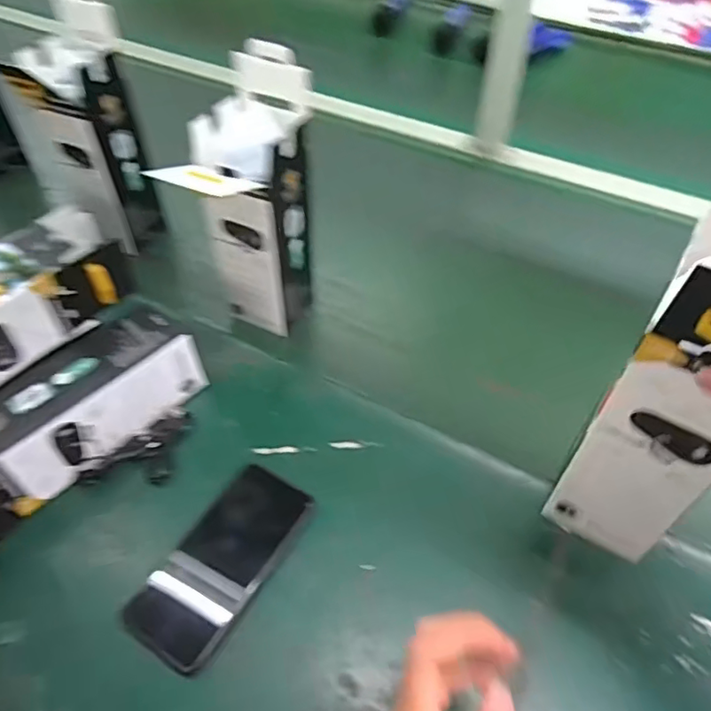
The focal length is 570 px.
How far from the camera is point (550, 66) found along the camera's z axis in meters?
1.23

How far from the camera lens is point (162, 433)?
1.809 ft

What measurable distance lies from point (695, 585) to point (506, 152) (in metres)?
0.65

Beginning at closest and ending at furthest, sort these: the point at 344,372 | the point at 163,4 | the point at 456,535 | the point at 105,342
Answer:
1. the point at 456,535
2. the point at 105,342
3. the point at 344,372
4. the point at 163,4

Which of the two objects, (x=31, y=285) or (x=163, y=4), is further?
(x=163, y=4)

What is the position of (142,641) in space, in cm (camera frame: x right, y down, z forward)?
(-16.1, 21.6, 43.4)

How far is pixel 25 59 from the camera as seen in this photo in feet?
2.05

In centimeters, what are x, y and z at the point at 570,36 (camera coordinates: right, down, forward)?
(44.9, -66.6, 119.9)

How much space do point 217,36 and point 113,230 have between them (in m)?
0.78

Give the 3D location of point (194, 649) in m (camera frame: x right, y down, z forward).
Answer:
(-0.120, 0.220, 0.429)

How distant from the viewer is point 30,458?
1.590 ft

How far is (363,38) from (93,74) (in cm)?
91.4

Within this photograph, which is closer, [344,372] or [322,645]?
[322,645]

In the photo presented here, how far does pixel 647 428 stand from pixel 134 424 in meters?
0.43

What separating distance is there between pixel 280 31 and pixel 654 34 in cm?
82.7

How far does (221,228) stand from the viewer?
578mm

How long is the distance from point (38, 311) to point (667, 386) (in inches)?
19.30

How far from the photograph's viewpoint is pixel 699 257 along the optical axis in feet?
1.06

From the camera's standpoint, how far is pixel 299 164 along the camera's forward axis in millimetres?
545

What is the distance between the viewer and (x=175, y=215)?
31.26 inches

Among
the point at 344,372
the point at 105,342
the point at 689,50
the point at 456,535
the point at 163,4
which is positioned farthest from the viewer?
the point at 163,4

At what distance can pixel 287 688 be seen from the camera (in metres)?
0.42
